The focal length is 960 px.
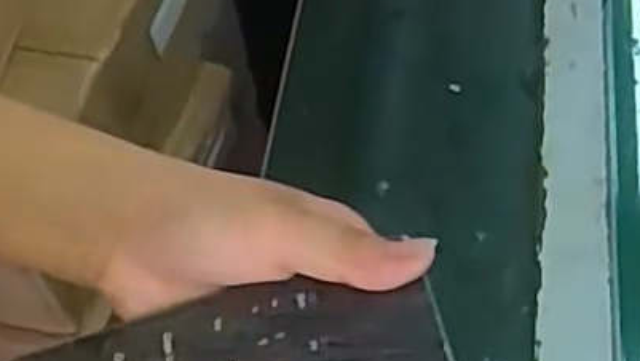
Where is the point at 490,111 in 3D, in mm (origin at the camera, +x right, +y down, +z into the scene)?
(132, -54, 732)

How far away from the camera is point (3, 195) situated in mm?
345

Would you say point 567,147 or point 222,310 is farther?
point 567,147

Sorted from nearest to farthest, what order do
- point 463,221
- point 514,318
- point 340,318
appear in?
point 340,318 → point 514,318 → point 463,221

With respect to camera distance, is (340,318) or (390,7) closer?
(340,318)

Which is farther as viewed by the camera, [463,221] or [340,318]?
[463,221]

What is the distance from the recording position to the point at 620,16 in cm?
78.0

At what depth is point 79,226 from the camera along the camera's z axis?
0.338m

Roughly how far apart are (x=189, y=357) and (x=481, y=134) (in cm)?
43.5

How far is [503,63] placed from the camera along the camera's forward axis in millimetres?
751

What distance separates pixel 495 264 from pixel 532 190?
2.68 inches

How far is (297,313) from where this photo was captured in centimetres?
33.1

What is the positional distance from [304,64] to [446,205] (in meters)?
0.181

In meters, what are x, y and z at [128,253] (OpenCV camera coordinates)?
(-0.063, 0.024, 0.337)

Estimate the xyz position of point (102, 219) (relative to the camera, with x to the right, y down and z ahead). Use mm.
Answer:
(-71, 13, 335)

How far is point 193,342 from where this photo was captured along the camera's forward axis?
33.5 centimetres

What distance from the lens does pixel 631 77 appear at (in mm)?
746

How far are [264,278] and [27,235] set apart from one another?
8.3 centimetres

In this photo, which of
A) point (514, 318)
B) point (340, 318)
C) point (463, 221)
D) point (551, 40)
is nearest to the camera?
point (340, 318)

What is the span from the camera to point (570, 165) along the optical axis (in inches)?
27.43

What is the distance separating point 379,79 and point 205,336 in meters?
0.466

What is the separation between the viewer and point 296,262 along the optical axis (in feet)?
1.068

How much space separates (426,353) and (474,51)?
481 mm
